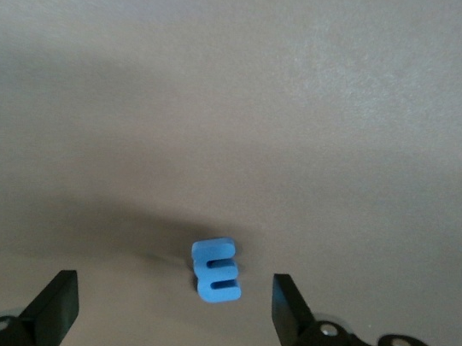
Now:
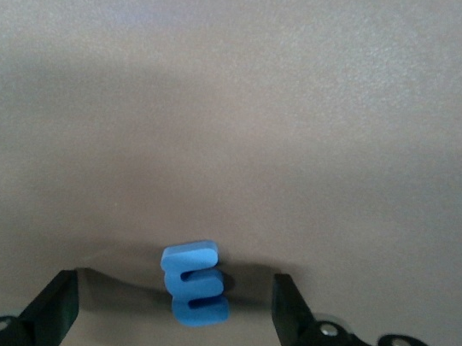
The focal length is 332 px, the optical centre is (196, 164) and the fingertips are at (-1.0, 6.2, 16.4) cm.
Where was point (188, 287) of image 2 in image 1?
[211, 273]
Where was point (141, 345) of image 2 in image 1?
[168, 309]
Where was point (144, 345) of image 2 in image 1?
[171, 309]
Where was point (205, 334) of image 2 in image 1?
[223, 307]
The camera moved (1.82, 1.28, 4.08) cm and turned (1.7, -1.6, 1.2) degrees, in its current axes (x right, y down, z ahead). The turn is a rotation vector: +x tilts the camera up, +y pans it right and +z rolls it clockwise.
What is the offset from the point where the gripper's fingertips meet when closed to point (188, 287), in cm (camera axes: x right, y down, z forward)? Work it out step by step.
Match in image 1: (211, 273)
Lens distortion: small
With the camera's turn undone = (211, 273) rotated by (-1.7, 1.6, -1.2) degrees = (223, 284)
Disparity in x = 223 − 188 = 35 px
Pixels from centre = 223 − 196 = 27 px
Depth = (focal length × move right − pixels from centre × move ahead) / disparity = (332 × 1.82 − 27 × 4.08) / 35 = (604.24 − 110.16) / 35 = 494.08 / 35 = 14.1 cm
Right of the camera = (x − centre x) × depth / focal length = (188 − 196) × 14.1 / 332 = -0.3 cm
Down from the camera = (y − centre y) × depth / focal length = (287 − 164) × 14.1 / 332 = 5.2 cm
Offset = (right, down, depth) − fingertips = (-0.3, 5.2, 14.1) − (-1.0, 6.2, 16.4) = (0.7, -1.0, -2.3) cm
Is that point where the fingertips would close? maybe
